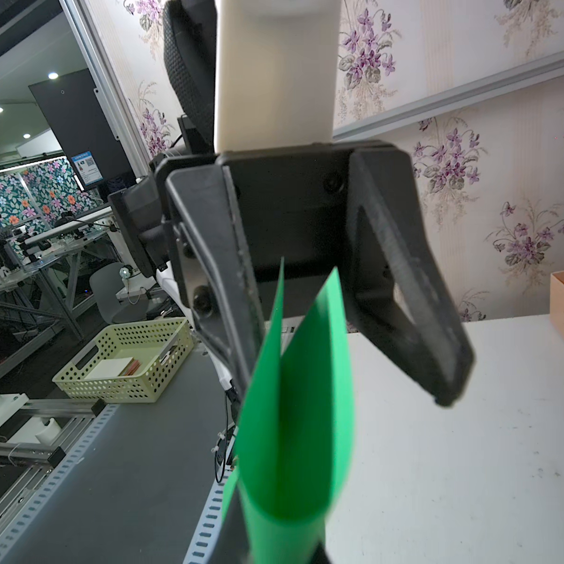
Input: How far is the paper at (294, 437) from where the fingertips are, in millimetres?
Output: About 28 millimetres.
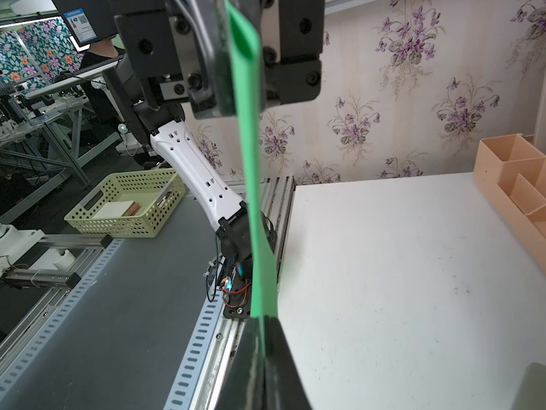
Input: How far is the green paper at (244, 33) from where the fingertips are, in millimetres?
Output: About 92 millimetres.
